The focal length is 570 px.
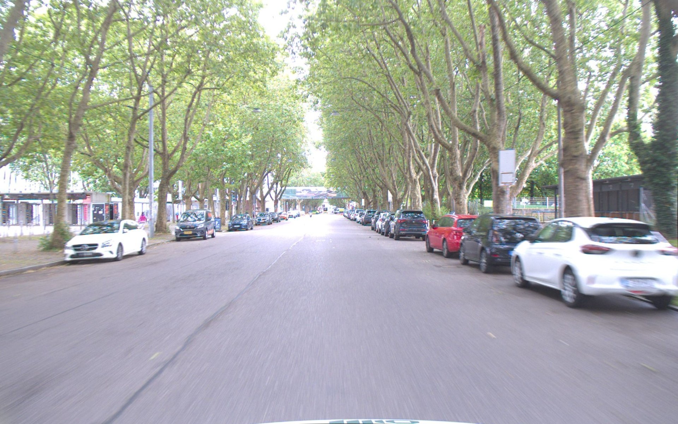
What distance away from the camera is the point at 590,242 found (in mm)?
9291

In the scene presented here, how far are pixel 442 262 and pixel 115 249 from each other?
1133cm

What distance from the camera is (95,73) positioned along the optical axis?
82.1 feet

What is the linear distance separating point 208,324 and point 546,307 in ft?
17.5

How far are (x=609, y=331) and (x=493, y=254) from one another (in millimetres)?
6950

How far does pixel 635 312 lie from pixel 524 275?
3.08 m

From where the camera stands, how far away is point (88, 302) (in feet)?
33.7

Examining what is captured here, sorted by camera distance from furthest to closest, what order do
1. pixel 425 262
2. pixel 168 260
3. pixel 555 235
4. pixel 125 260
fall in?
pixel 125 260 > pixel 168 260 > pixel 425 262 > pixel 555 235

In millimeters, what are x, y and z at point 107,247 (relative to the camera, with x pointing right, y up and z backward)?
(-8220, -1282, -19769)

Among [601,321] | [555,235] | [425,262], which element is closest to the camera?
[601,321]

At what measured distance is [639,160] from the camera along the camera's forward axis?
25.6 m

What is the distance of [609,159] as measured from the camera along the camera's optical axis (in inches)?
2339

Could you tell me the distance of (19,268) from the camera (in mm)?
17714

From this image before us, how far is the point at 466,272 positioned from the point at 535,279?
3280mm

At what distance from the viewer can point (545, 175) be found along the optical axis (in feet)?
235

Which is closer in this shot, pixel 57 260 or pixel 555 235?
pixel 555 235

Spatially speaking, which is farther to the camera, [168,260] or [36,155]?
[36,155]

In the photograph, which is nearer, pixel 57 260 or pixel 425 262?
pixel 425 262

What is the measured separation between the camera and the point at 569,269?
9812 mm

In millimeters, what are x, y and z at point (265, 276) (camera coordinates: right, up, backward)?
(-1906, -1547, -13690)

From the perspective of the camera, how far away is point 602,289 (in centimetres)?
898

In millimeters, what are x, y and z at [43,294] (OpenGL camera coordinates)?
(-6162, -1671, -11668)

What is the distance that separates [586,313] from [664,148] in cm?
1851
